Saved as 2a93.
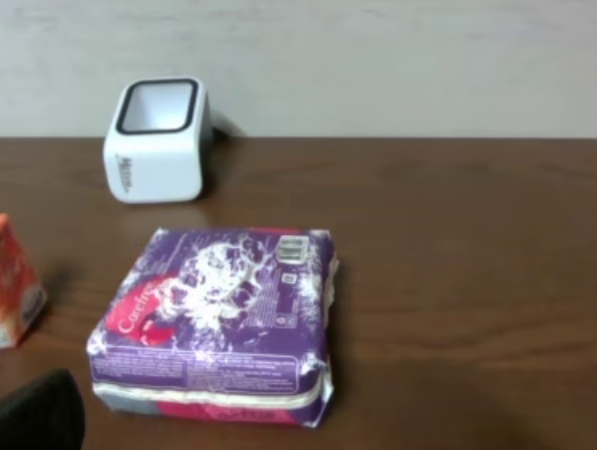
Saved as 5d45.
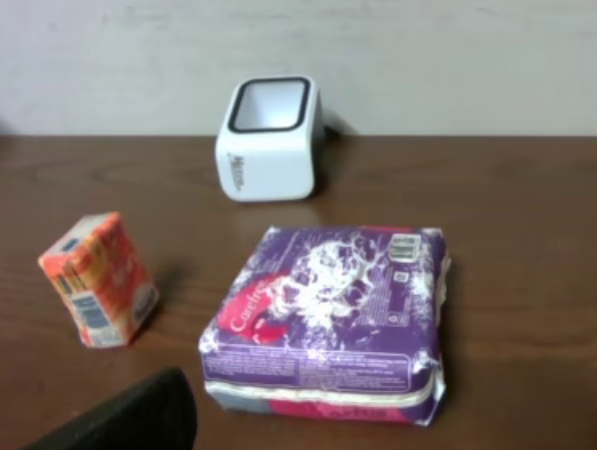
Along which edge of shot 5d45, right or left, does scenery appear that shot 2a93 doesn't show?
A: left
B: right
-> A
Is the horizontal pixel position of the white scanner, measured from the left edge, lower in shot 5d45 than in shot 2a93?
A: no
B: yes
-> A
